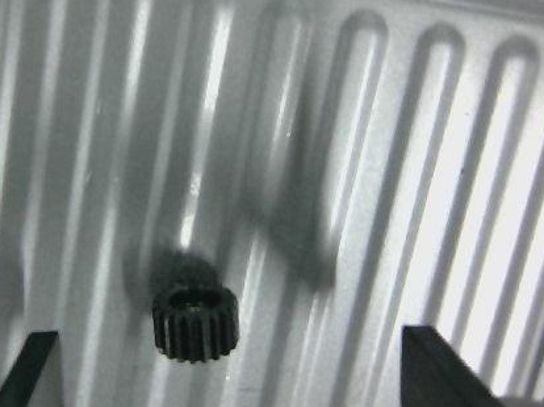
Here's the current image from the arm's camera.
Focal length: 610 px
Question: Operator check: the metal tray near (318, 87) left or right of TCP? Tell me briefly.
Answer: That's right.

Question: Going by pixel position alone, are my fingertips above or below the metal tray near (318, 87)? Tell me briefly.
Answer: The fingertips appear below the metal tray near (318, 87) in the picture.

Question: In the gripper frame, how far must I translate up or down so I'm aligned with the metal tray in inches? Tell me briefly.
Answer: Around 3 inches up, I think.

